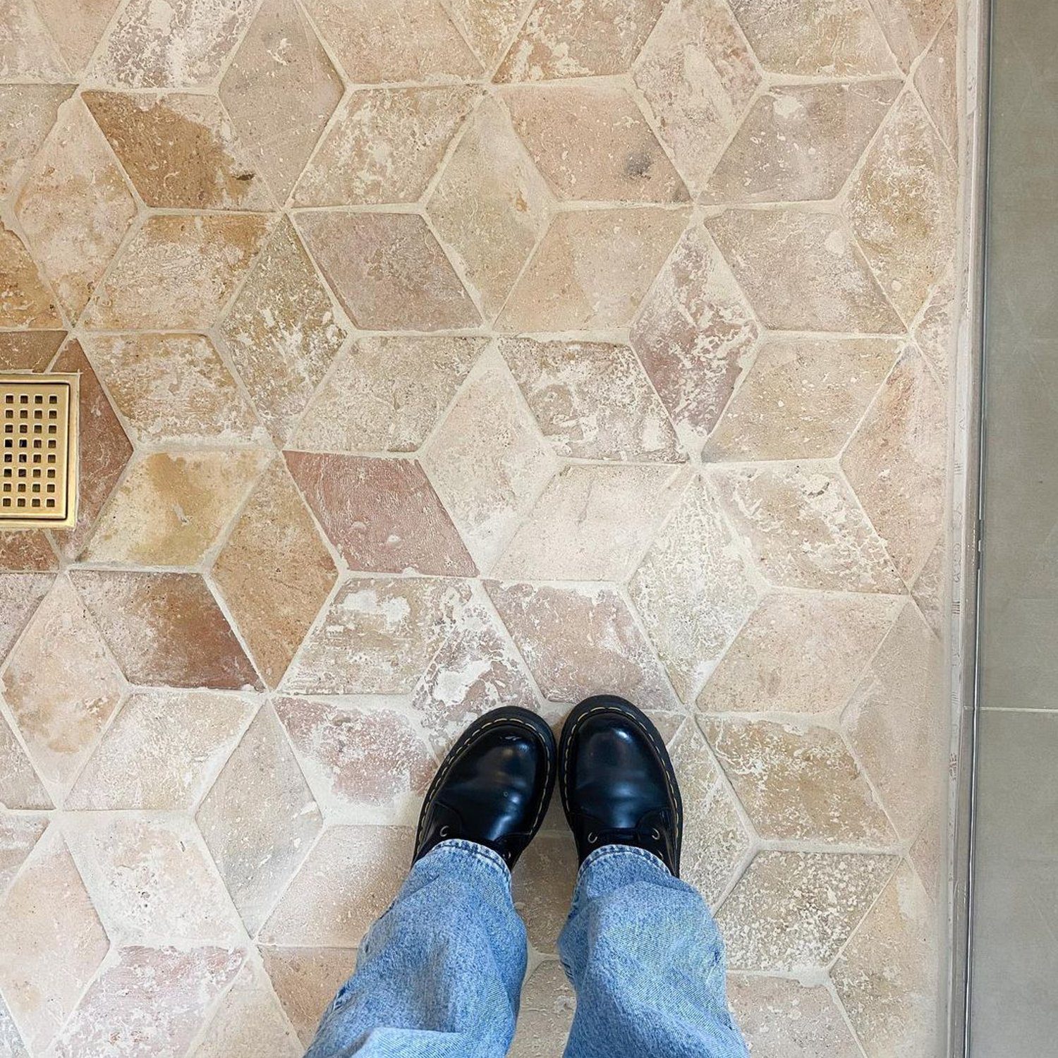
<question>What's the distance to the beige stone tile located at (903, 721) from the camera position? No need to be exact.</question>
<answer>0.85 metres</answer>
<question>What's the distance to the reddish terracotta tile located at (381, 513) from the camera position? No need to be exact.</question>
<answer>0.86 metres</answer>
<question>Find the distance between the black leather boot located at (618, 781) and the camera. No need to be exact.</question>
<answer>0.83 metres</answer>
